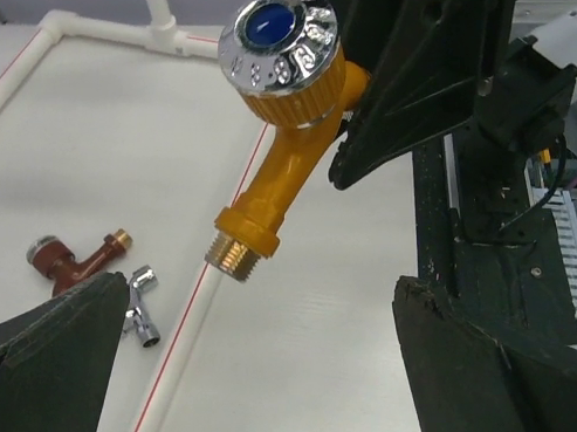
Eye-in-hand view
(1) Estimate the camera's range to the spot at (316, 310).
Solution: 17.7 in
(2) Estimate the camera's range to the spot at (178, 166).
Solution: 21.7 in
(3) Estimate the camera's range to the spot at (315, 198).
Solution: 20.4 in
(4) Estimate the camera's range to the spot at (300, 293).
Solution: 18.1 in
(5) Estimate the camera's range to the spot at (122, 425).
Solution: 15.7 in
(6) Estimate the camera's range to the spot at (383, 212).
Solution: 20.0 in
